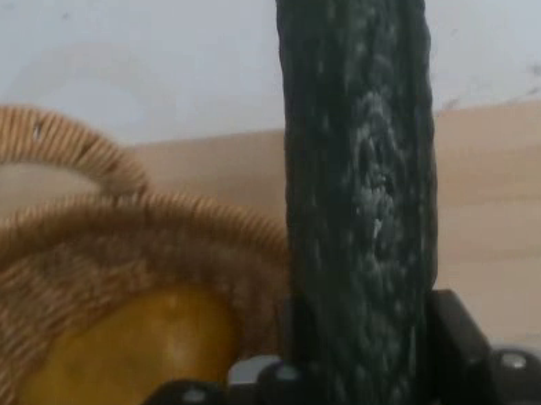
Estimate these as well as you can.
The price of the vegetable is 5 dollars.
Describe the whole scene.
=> A long, dark green cucumber is held upright between black gripper fingers in the foreground. Behind it on the left is a brown woven basket with a handle, holding a smooth yellow-orange item. The background shows a light wood-toned surface and a whitish area above it.
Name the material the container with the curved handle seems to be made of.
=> Woven wicker or rattan
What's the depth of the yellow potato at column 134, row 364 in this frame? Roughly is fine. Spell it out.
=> Thirty-one centimetres.
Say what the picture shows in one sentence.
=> A robotic gripper holds a dark green cucumber beside a woven basket with a yellow-orange item inside.
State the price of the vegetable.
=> The vegetable costs 5 dollars.
